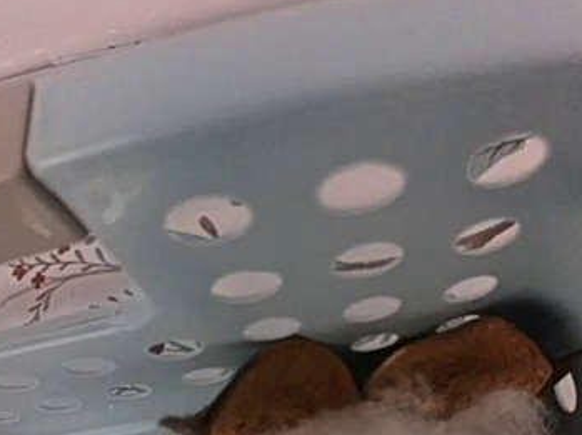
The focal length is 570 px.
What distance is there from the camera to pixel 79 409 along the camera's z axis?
0.09m

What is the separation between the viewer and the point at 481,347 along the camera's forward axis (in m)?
0.08

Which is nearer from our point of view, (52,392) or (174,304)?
(174,304)

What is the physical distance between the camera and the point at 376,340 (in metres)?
0.08

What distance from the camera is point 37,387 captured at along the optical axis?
8.2 cm

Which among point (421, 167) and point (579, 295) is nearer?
point (421, 167)

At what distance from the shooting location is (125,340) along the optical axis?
7.2cm

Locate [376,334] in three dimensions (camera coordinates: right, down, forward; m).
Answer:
(0.012, 0.017, 0.081)

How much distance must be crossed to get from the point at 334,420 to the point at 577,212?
4.4cm

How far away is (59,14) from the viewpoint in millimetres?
170

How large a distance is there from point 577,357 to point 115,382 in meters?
0.07

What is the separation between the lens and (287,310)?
0.07m

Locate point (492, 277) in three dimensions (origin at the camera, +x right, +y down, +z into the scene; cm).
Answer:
(2.7, 0.8, 7.2)

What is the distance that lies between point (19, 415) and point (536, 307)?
0.09 m

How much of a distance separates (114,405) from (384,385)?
4.8 centimetres

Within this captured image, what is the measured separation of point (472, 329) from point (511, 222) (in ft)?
0.09

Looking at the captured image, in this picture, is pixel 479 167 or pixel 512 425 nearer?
pixel 479 167

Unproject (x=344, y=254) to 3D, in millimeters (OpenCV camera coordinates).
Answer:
(6, 4, 61)

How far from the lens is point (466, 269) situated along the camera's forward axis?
0.223ft

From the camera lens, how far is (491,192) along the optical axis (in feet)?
0.18
